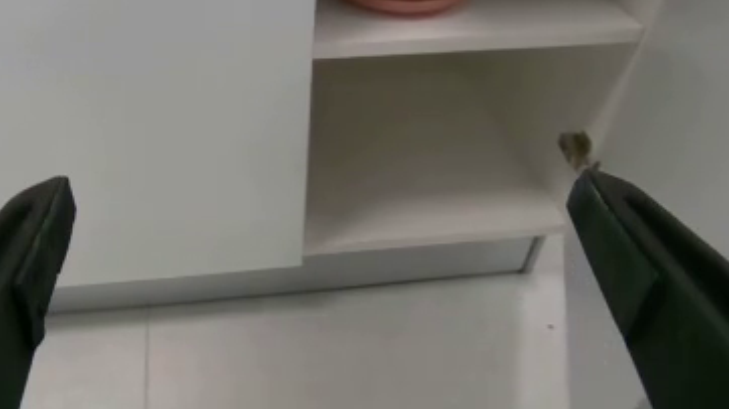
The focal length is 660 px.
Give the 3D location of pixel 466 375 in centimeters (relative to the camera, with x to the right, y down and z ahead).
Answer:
(13.1, 22.8, 88.9)

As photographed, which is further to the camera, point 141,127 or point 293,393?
point 293,393

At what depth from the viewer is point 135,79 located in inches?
25.13

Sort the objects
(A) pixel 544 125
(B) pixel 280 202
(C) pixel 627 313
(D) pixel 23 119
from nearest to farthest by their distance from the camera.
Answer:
(C) pixel 627 313, (D) pixel 23 119, (B) pixel 280 202, (A) pixel 544 125

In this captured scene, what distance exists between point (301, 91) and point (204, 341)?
38.0 cm

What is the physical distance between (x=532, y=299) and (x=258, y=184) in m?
0.464

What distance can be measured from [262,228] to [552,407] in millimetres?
436

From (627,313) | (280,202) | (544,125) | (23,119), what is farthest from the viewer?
(544,125)

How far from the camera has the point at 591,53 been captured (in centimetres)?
87.7

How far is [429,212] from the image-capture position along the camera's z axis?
37.45 inches

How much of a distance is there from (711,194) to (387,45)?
14.48 inches

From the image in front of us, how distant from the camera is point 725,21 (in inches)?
27.19

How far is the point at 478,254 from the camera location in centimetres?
100.6

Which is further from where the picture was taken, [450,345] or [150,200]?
[450,345]

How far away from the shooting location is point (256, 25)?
64.7cm

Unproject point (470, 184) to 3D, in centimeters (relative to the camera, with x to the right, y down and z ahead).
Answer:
(15.0, -2.8, 99.8)

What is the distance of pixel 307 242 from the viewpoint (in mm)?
884

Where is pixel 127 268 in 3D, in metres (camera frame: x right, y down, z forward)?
(-0.294, 0.080, 0.787)

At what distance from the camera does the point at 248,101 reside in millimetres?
696

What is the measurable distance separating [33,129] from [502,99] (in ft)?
2.306

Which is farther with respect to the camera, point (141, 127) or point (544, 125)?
point (544, 125)

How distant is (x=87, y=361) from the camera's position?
82.7 centimetres

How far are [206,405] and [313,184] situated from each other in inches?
13.67
